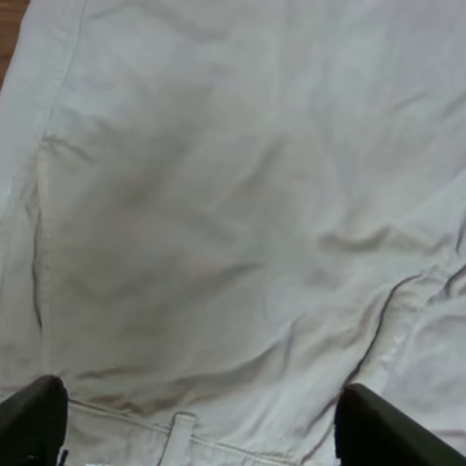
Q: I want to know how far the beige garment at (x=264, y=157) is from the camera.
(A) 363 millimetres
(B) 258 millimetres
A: (B) 258 millimetres
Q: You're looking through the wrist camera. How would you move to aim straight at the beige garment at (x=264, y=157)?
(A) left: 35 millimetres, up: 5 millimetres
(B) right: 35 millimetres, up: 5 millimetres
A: (B) right: 35 millimetres, up: 5 millimetres
